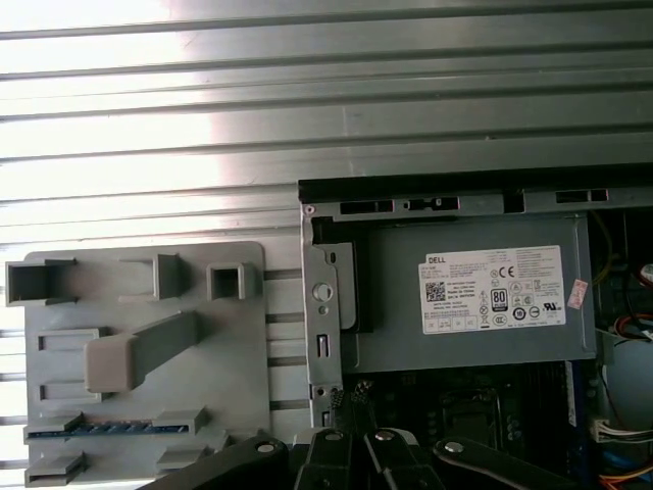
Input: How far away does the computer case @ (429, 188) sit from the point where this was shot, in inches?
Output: Looks like 8.0 in.
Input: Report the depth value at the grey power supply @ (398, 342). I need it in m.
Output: Looks like 0.213 m.
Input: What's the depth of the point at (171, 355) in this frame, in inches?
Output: Estimated at 12.2 in.
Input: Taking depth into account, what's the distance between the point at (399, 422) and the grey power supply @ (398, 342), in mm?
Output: Estimated: 170 mm.
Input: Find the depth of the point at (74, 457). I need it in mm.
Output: Maybe 353 mm.
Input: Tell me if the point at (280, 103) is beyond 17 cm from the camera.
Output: Yes.
